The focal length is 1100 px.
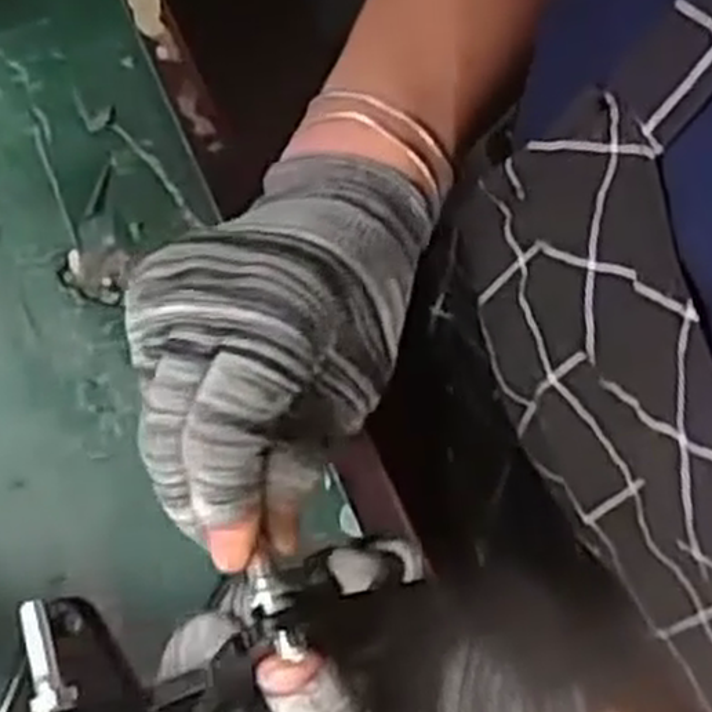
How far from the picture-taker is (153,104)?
462mm

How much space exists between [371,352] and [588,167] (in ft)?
0.27

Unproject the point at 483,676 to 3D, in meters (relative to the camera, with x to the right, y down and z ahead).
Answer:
(0.040, 0.099, 0.364)

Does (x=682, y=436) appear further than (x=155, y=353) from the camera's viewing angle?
No

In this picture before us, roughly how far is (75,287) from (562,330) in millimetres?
224

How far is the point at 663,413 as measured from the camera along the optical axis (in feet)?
0.94

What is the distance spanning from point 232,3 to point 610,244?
1.09m

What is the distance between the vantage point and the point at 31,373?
443 millimetres

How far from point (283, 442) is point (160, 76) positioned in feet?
0.71

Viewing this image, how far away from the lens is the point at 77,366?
1.458 ft

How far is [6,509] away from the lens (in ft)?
1.42

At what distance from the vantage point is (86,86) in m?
0.46

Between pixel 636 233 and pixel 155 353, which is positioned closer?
pixel 636 233

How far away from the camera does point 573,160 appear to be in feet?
0.98

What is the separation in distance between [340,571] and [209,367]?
0.07 meters

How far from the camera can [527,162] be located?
1.031 feet

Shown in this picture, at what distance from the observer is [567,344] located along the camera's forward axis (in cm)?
31.2

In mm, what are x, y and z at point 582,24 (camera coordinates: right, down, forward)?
(64, -93, 298)

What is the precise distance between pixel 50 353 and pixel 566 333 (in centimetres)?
22.6

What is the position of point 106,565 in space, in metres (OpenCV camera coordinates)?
(-0.095, 0.078, 0.432)
